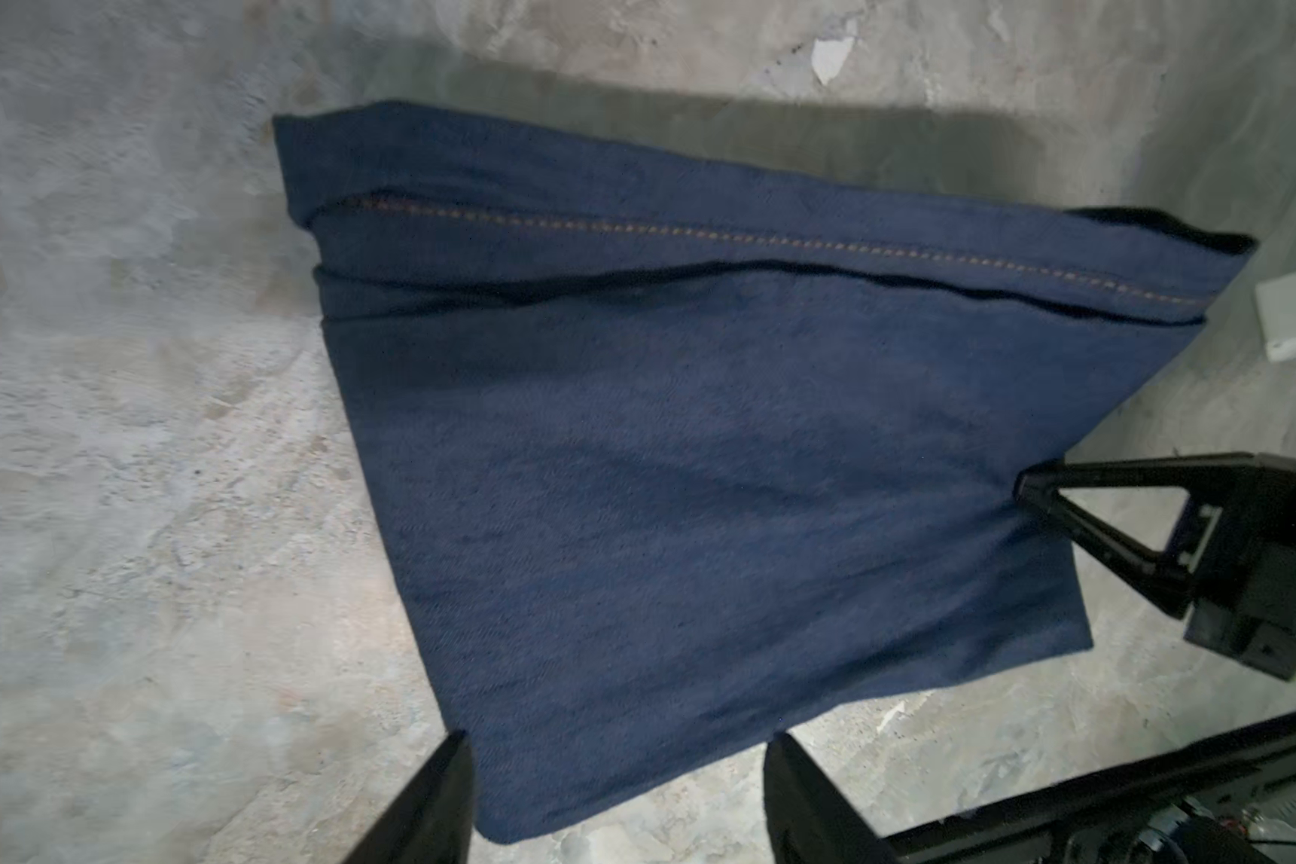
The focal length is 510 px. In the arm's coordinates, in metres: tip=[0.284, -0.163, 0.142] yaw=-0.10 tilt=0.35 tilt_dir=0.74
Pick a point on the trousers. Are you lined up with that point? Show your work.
Trousers: at (687, 508)
Spot straight below the gripper: (554, 535)
Error right in the image ~ 0.053 m
Error up in the image ~ 0.008 m
Image right, in the arm's axes = (cos(yaw), sin(yaw)) = (cos(-0.10), sin(-0.10)) = (0.995, -0.100)
Image up, in the arm's axes = (-sin(yaw), cos(yaw)) = (0.100, 0.995)
Move = error right * image right + error up * image up = 0.053 * (0.995, -0.100) + 0.008 * (0.100, 0.995) = (0.054, 0.003) m
New position = tip + move = (0.284, -0.163) + (0.054, 0.003) = (0.338, -0.160) m
Distance to move = sqrt(0.054**2 + 0.003**2) = 0.054 m
Lined up (within 0.02 m)? 0.054 >= 0.02, so no
